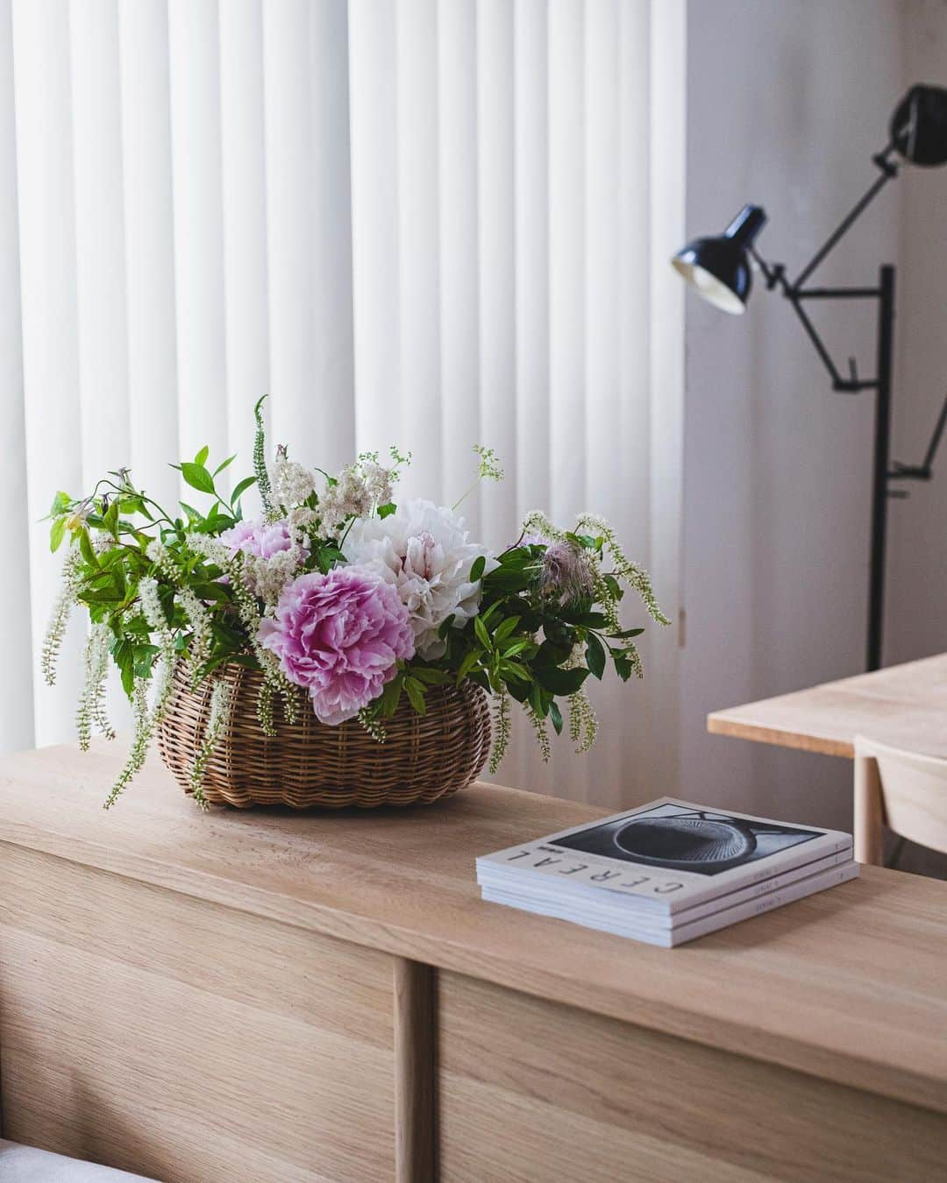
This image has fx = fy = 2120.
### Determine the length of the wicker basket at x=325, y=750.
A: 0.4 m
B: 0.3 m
B

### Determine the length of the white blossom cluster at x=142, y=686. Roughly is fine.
0.2 m.

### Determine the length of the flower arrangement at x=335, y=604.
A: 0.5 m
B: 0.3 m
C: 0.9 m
A

